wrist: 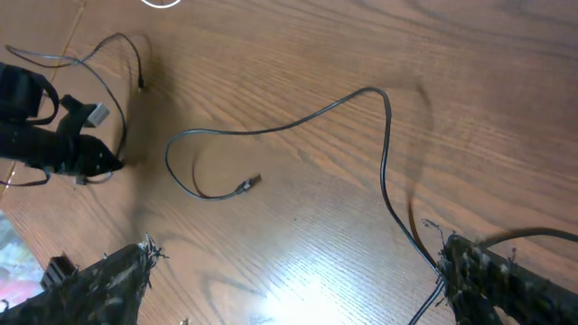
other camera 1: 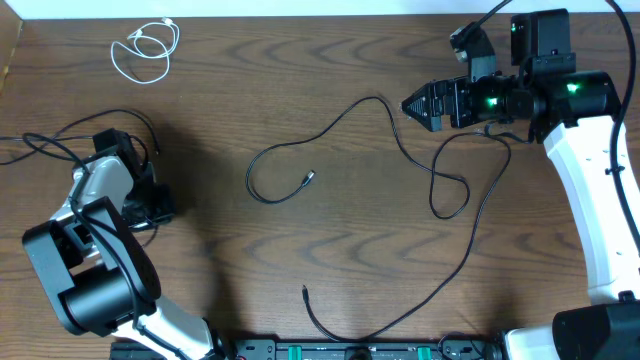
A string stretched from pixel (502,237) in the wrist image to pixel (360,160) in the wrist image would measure 6.2 inches.
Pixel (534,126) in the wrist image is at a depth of 11.1 inches.
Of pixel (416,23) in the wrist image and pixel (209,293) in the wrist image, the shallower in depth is pixel (416,23) in the wrist image.
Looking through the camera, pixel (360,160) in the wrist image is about 13.9 inches away.
